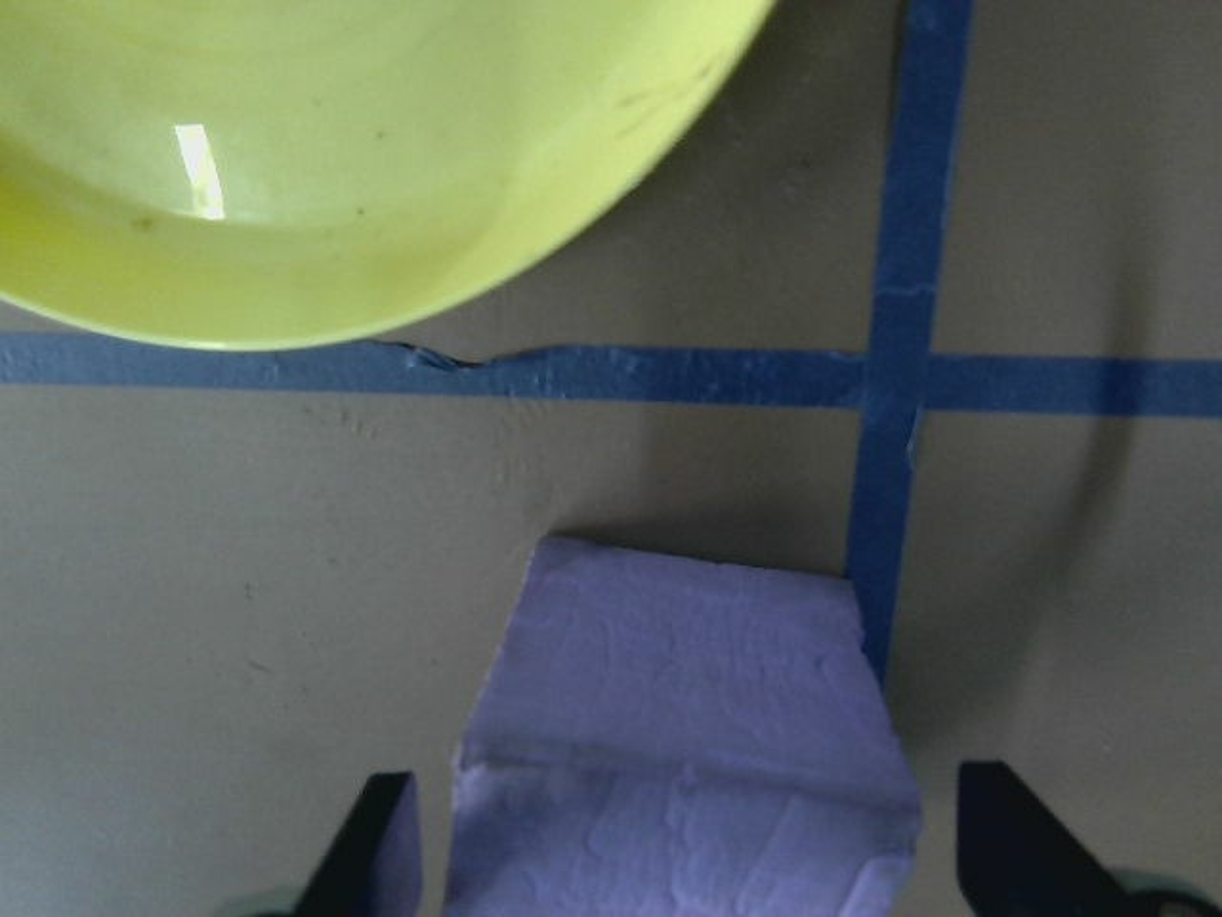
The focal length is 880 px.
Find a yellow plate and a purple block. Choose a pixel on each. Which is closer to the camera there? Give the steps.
Yellow plate: at (235, 172), depth: about 14.3 cm
Purple block: at (680, 753), depth: about 11.5 cm
Compare the depths: 11.5 < 14.3
Closer: purple block
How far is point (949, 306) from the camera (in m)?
0.141
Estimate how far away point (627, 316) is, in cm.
14.8
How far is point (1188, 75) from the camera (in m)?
0.125
